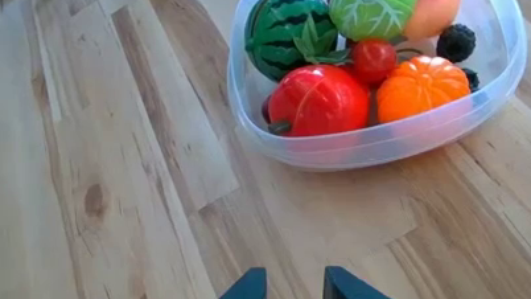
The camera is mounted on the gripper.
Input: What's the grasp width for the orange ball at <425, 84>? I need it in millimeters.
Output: 33 mm
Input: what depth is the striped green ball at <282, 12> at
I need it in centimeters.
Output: 28.1 cm
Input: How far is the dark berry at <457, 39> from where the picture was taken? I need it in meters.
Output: 0.277 m
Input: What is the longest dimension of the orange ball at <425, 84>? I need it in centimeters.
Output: 5.1 cm
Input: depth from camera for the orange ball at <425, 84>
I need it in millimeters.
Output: 254 mm
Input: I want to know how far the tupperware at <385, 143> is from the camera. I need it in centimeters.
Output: 25.0 cm
